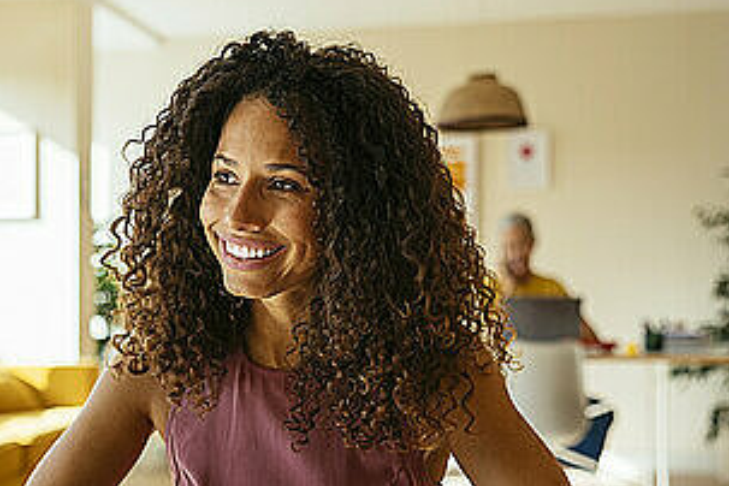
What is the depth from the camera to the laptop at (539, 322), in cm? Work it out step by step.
Edge pixels: (506, 321), (584, 321)
Actual size parallel to the image plane ~ 27.9 cm
Size in the image = 584 - 506 = 78 px
Focal length ~ 1250 px
Depth = focal length * actual size / size in the image = 1250 * 27.9 / 78 = 447.1 cm
